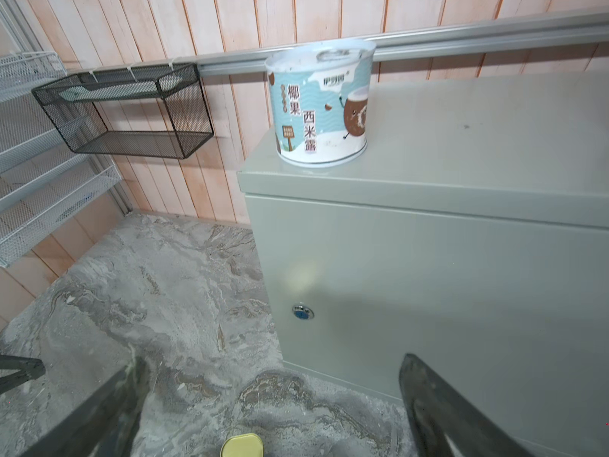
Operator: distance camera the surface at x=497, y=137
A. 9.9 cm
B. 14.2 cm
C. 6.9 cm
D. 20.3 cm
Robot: D. 20.3 cm
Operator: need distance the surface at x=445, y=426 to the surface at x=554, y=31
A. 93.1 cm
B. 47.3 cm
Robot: B. 47.3 cm
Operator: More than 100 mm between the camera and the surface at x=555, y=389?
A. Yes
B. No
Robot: A. Yes
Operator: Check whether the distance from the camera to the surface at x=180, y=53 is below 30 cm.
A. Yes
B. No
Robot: B. No
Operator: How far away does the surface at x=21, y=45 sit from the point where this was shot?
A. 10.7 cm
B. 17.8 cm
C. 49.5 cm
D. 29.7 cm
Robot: C. 49.5 cm
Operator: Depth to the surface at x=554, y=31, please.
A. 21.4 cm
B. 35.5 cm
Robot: B. 35.5 cm
